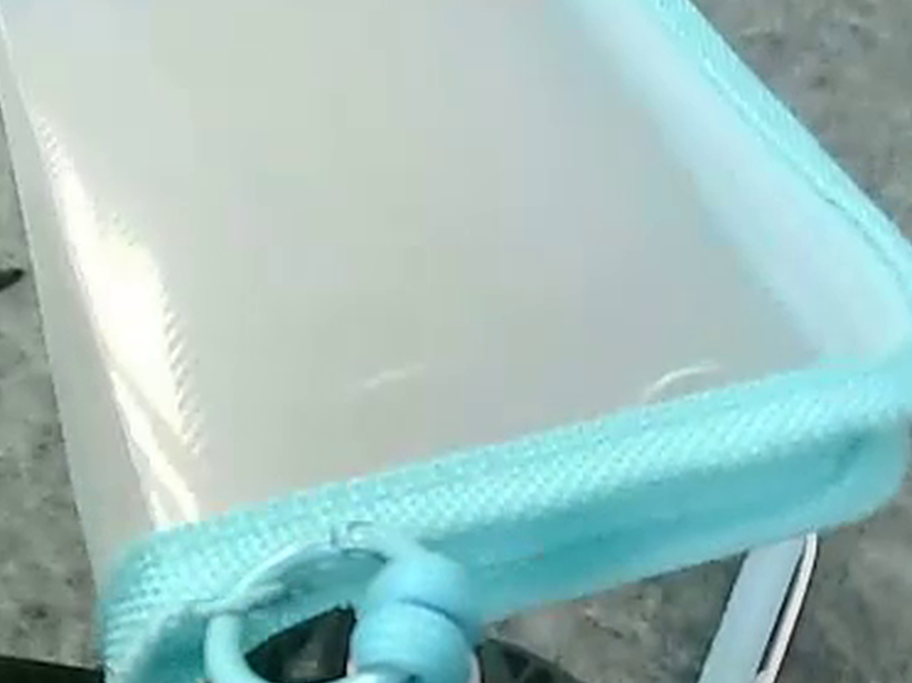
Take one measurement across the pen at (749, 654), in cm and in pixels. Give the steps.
Physical span ≈ 1.5 cm
Edge pixels: (711, 639), (780, 666)
Span in the image = √((780 − 711)² + (666 − 639)²) = 74 px
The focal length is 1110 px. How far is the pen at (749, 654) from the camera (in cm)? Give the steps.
Depth = focal length × physical span / span in the image = 1110 × 1.5 / 74 = 22.5 cm
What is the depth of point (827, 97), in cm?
26.2
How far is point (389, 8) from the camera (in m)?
0.255
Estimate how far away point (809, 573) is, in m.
0.237
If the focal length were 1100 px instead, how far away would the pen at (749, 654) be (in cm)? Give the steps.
Depth = focal length × physical span / span in the image = 1100 × 1.5 / 74 = 22.3 cm
